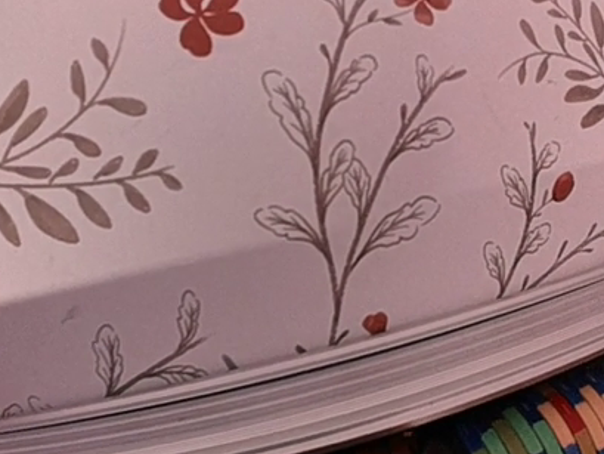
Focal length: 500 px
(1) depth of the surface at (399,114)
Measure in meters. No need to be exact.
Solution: About 0.10 meters
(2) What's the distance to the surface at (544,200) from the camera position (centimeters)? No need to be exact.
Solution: About 11 centimeters
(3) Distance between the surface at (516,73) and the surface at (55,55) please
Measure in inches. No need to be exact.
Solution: About 4 inches
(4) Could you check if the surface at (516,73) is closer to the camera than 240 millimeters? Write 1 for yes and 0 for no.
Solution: 1
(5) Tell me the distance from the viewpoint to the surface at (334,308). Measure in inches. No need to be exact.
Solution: About 4 inches
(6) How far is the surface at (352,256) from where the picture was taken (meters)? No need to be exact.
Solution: About 0.10 meters
